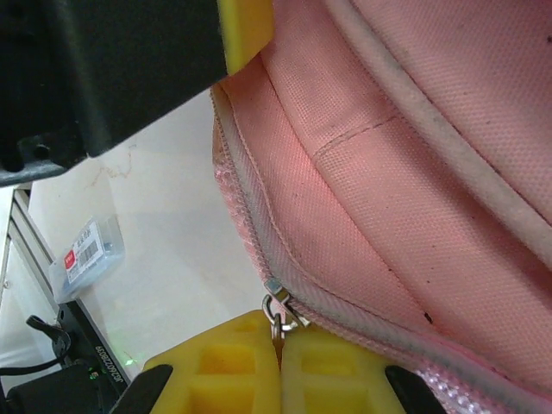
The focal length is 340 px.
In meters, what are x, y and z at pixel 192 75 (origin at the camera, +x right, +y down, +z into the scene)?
(-0.018, -0.029, 0.076)

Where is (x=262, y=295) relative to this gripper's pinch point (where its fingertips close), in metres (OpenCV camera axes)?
(-0.008, 0.016, 0.095)

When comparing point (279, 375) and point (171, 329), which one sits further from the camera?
point (171, 329)

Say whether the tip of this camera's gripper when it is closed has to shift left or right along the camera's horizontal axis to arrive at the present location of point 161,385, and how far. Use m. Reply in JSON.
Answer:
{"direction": "left", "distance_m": 0.021}

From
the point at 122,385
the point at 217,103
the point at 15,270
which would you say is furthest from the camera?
the point at 15,270

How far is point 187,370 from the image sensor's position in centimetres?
6.2

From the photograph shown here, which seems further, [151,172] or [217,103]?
[151,172]

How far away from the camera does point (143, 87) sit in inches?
2.77

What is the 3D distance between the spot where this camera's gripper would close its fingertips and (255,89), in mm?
84

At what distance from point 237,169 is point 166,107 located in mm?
42

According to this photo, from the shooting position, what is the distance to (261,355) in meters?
0.067

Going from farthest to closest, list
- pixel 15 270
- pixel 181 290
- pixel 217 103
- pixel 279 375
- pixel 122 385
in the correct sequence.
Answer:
pixel 15 270 → pixel 122 385 → pixel 181 290 → pixel 217 103 → pixel 279 375

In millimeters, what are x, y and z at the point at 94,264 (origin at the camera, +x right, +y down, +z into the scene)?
(-151, 50, 284)

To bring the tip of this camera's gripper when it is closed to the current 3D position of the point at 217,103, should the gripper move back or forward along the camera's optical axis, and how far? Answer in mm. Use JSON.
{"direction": "forward", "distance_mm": 29}

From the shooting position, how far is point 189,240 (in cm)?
22.9

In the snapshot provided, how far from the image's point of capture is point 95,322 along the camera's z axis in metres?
0.320

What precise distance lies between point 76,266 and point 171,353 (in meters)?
0.285

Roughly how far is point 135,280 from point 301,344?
235 mm

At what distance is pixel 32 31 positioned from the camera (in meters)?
0.063

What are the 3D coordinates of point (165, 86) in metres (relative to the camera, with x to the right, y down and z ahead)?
(-0.023, -0.026, 0.073)

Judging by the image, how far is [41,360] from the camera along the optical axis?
1.347 feet

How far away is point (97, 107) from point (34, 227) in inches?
17.29

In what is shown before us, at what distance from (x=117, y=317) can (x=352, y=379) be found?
28.3cm

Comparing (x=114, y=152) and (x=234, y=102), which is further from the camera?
(x=114, y=152)

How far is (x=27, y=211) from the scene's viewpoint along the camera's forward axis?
1.427 ft

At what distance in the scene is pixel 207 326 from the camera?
21.9 centimetres
